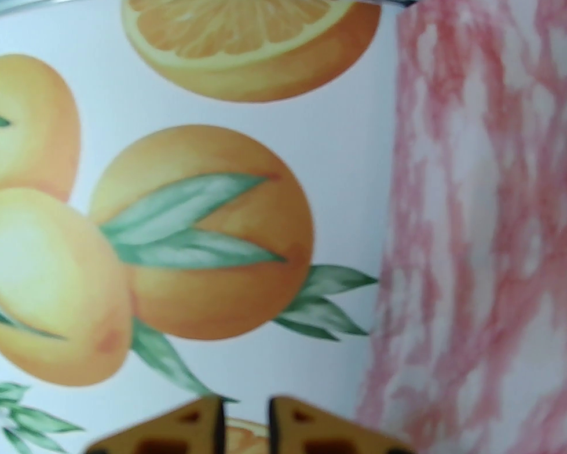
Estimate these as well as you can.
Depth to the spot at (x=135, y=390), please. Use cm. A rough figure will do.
Roughly 50 centimetres.
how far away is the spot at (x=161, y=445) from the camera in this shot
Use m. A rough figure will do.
It's 0.07 metres away.
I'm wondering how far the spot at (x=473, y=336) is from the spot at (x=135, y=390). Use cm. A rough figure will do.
I'd say 46 centimetres.
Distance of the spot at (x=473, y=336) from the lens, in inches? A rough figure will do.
The spot at (x=473, y=336) sits about 10 inches away.
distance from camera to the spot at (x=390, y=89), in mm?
I'd estimate 414 millimetres.
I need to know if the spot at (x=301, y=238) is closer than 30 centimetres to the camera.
No.
